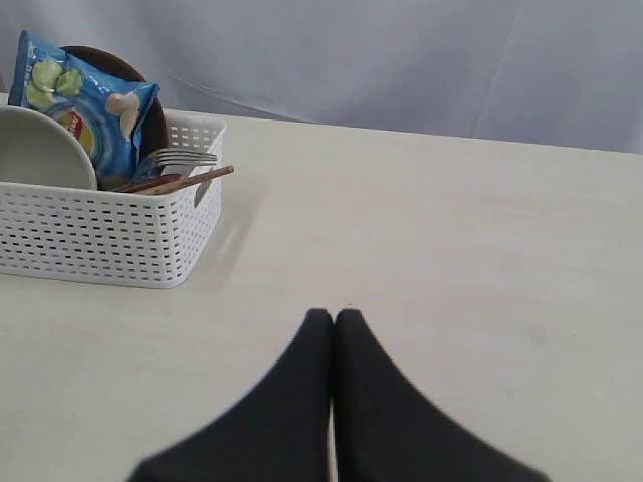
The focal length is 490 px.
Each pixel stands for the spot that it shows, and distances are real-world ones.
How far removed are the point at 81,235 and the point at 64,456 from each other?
0.160 metres

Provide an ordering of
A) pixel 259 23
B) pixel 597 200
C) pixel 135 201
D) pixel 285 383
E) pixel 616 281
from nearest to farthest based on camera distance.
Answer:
pixel 285 383
pixel 135 201
pixel 616 281
pixel 597 200
pixel 259 23

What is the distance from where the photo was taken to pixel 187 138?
1.555 ft

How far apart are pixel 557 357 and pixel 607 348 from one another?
1.77 inches

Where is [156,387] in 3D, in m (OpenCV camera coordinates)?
(-0.109, 0.110, 0.331)

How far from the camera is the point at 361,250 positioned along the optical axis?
468 mm

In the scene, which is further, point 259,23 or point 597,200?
point 259,23

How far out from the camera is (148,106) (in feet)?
1.392

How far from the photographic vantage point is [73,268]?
0.405 metres

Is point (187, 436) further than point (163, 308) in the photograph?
No

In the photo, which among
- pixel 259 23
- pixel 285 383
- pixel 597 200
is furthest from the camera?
pixel 259 23

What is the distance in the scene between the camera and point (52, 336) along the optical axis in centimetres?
36.2

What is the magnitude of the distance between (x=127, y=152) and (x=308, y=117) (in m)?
0.638

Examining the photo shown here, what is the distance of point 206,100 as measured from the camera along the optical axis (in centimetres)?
106.5

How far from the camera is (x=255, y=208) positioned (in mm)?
520

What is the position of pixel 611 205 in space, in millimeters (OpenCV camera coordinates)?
(328, -18, 564)

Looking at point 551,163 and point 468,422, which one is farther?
point 551,163

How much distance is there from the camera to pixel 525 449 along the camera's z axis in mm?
308

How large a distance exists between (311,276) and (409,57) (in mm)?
622

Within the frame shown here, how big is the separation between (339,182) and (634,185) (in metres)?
0.360

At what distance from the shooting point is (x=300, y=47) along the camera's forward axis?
0.957 metres

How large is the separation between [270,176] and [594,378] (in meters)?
0.375

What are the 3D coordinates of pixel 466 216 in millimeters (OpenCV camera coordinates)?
(156, -6, 528)
